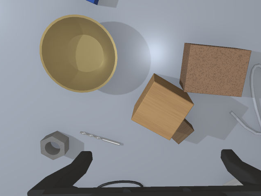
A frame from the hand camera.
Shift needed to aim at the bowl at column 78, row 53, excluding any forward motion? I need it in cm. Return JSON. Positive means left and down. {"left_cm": 11.7, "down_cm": -6.7}
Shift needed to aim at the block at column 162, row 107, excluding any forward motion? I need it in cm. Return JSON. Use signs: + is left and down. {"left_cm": -0.8, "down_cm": -0.1}
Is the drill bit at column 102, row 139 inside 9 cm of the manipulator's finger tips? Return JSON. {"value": false}
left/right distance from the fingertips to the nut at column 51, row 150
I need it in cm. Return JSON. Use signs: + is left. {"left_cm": 17.8}
